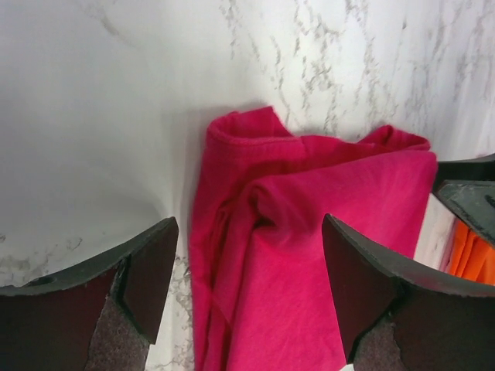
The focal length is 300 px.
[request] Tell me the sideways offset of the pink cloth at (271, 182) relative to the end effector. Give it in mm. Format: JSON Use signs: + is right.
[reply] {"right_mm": 12}
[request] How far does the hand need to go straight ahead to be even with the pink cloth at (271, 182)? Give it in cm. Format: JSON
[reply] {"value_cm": 2.2}
